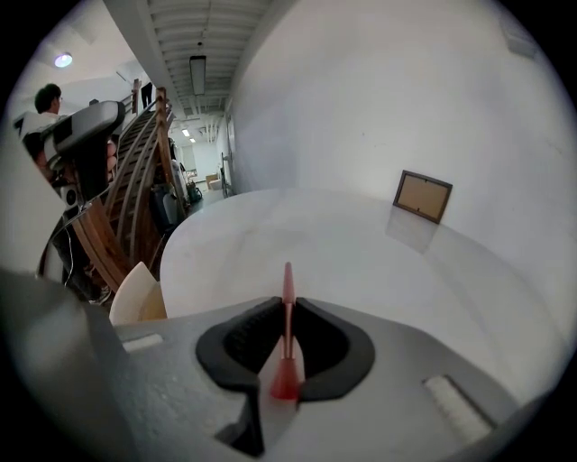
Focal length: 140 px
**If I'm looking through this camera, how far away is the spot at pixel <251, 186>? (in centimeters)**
About 199.9cm

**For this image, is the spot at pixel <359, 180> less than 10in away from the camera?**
No

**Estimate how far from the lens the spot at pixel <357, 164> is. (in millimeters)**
About 483mm

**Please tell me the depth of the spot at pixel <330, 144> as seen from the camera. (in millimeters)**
About 568mm

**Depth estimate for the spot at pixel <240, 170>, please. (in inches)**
About 98.9in

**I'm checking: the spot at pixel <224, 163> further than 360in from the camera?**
No

